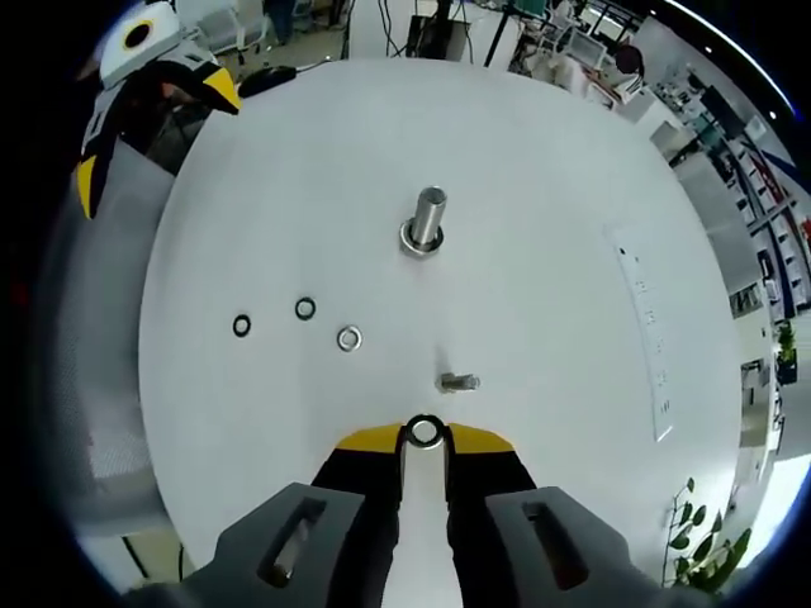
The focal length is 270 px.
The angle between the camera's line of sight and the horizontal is 72 deg.
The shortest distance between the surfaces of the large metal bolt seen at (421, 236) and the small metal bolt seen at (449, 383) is 92 mm.
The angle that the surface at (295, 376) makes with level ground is 0 deg.
